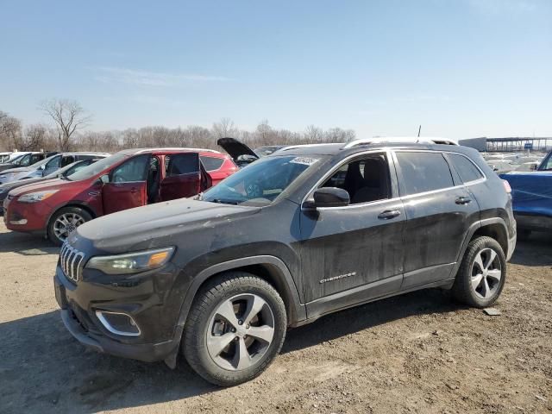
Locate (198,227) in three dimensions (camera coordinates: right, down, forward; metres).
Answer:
(-0.55, 0.14, 2.89)

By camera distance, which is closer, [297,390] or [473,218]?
[297,390]

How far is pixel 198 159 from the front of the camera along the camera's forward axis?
8.31 m

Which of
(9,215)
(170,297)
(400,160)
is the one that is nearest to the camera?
(170,297)

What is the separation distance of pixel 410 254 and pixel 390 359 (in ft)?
3.17

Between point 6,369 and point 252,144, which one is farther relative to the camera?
point 252,144

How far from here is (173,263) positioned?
2.71 metres

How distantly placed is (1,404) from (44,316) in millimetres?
1584

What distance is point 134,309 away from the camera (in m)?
2.65

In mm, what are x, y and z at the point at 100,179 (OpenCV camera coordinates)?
(-3282, -508, 7582)

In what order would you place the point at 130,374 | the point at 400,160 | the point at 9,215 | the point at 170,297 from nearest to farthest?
the point at 170,297, the point at 130,374, the point at 400,160, the point at 9,215

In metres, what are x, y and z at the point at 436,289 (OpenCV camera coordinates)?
(2.02, 1.03, 5.09)

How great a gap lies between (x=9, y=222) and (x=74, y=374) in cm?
525

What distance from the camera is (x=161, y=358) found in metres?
2.74

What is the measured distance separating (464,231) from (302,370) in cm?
223

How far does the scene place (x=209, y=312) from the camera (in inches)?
110

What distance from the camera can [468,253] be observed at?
426 cm

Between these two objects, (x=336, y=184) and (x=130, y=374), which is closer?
(x=130, y=374)

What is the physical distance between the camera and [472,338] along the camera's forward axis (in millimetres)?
3748

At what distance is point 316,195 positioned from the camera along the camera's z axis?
323cm

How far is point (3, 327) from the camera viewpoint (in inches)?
159

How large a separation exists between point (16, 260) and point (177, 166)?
3173mm

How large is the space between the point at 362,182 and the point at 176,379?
255 cm
